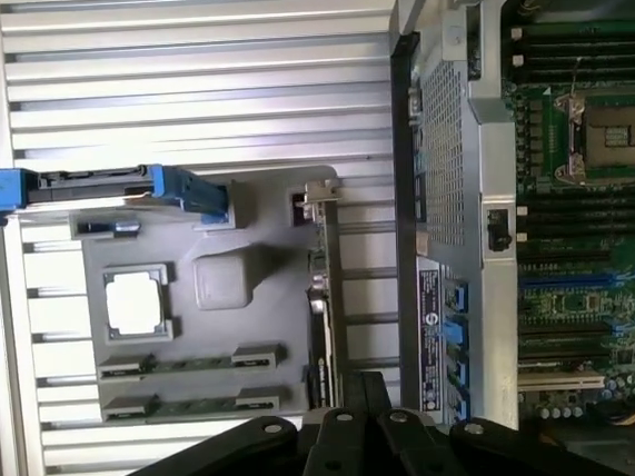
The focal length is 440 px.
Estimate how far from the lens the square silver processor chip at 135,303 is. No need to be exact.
36 cm

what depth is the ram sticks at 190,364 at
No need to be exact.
37 cm

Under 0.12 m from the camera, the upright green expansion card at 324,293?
no

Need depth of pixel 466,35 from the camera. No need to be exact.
22 cm

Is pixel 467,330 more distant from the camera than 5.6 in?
yes

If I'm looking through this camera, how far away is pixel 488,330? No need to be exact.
20 cm

